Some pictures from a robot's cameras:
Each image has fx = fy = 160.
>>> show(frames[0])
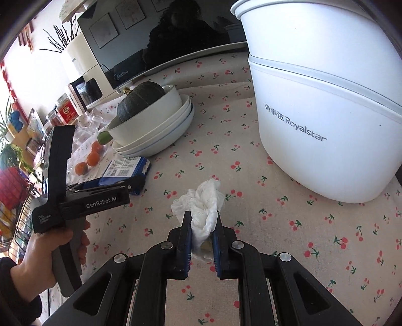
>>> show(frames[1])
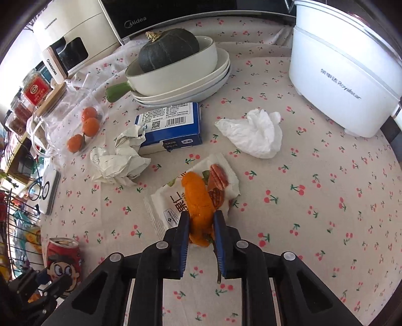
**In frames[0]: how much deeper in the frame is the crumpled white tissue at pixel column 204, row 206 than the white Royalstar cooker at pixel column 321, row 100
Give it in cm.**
about 5.5 cm

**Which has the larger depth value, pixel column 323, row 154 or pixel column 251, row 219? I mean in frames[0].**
pixel column 251, row 219

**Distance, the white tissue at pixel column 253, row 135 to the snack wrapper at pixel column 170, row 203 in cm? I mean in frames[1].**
about 10.9 cm

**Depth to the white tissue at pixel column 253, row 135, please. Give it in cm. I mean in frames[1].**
about 14.4 cm

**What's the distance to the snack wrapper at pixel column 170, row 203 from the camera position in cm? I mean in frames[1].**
about 15.8 cm

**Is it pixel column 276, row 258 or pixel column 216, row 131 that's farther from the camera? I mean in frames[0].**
pixel column 216, row 131

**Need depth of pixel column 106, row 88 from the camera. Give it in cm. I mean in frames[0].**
about 35.2 cm

